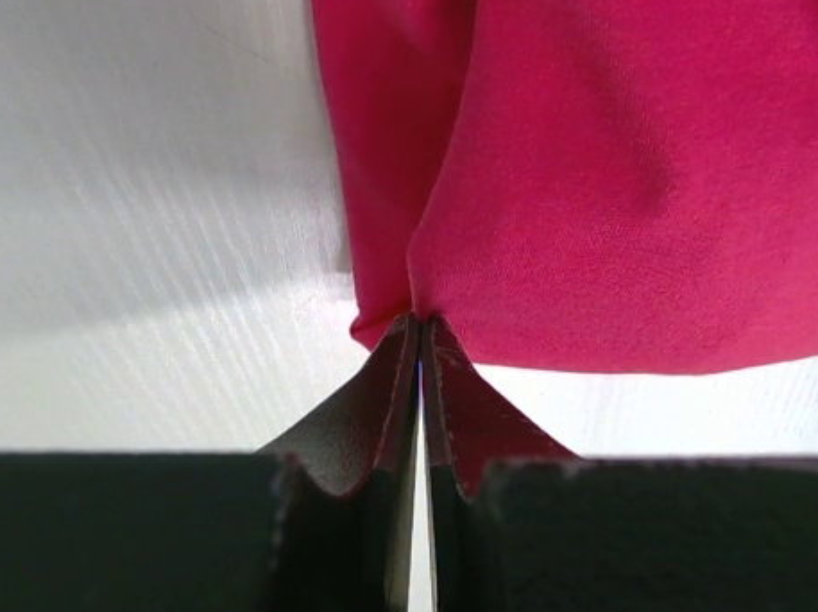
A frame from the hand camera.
L/R offset from the fingertips to the pink cloth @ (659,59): Right by 36 mm.
forward reach from fingertips to the pink cloth: 8 mm.
